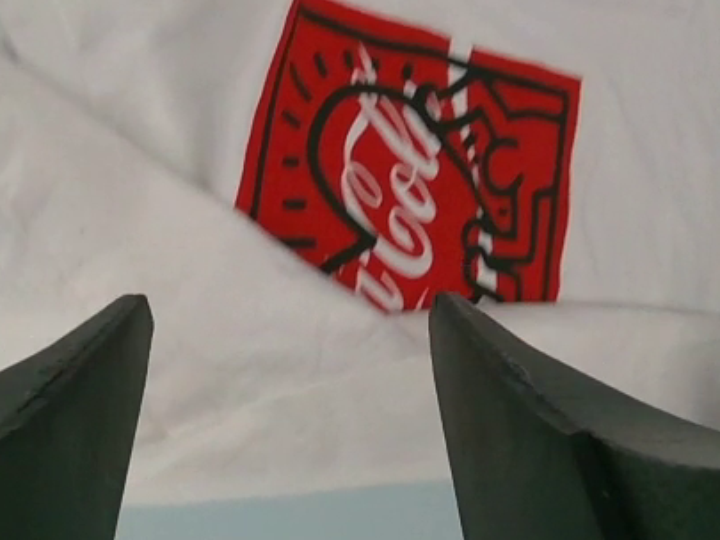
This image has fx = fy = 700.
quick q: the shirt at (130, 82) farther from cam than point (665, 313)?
Nope

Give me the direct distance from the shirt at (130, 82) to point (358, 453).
About 22.5 centimeters, straight-line.

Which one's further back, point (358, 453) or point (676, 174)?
Point (676, 174) is more distant.

